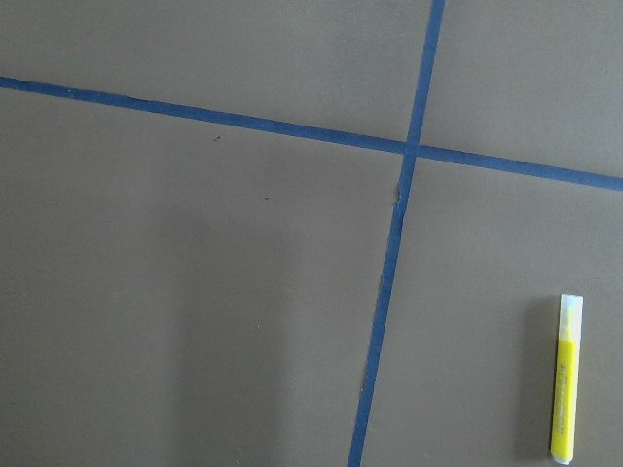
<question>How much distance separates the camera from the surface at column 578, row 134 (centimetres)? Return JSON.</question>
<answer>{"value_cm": 36.3}</answer>
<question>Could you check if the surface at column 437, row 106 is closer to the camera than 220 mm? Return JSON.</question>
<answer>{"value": false}</answer>
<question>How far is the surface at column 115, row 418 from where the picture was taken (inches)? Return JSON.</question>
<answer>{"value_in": 14.8}</answer>
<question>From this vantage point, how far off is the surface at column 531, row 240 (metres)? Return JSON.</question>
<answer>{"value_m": 0.364}</answer>
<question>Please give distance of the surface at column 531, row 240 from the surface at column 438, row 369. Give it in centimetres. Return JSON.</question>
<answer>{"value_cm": 12.8}</answer>
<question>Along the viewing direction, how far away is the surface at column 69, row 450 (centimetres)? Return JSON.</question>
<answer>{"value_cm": 37.8}</answer>
